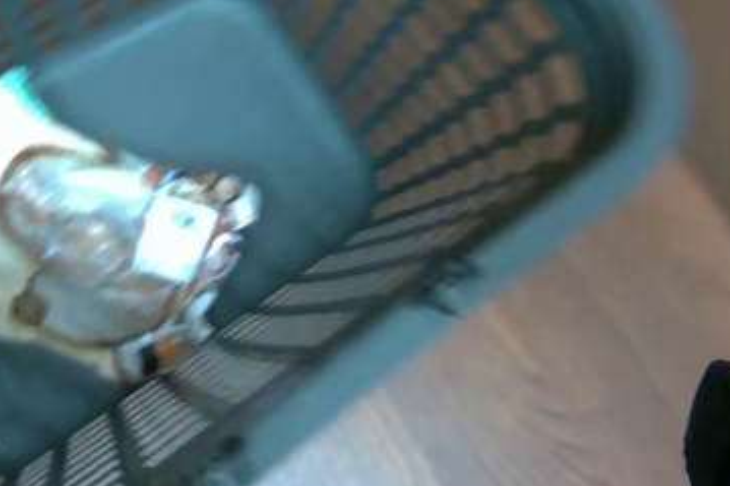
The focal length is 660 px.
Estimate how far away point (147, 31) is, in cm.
50.5
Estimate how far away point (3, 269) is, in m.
0.410
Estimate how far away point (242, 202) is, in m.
0.441
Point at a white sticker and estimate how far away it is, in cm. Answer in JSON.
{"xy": [171, 247], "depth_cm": 42.6}
